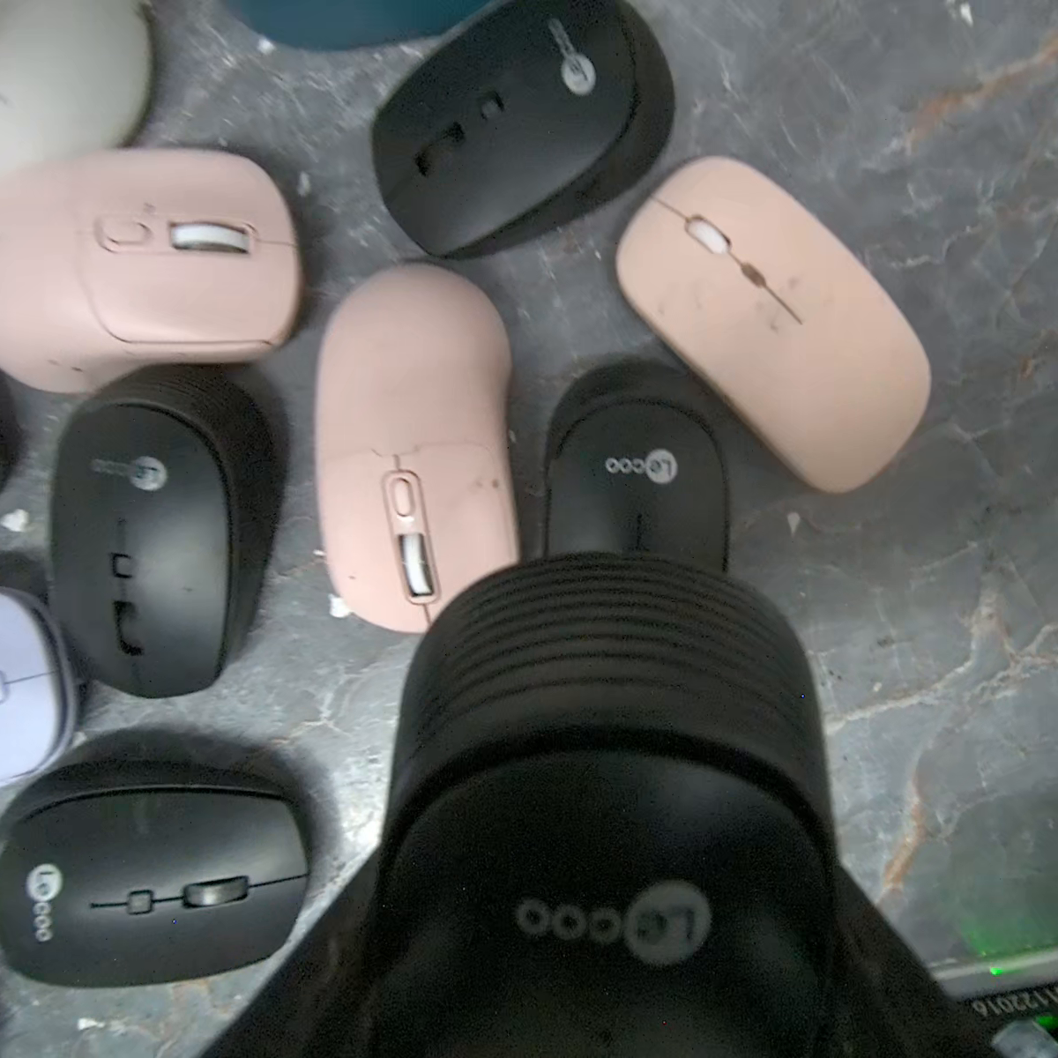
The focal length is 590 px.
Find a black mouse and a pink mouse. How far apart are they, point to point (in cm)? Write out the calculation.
Black mouse: pixel (522, 130), depth ≈ 17.5 cm
Pink mouse: pixel (116, 258), depth ≈ 16.6 cm
Offset across the image ≈ 11.9 cm
Depth offset = 17.5 − 16.6 = 0.9 cm
Straight-line distance = √(offset across the image² + depth offset²) = √(11.9² + 0.9²) = 11.9 cm
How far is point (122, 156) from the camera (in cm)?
17.4
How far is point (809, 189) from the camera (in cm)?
20.5
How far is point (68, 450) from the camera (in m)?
0.174
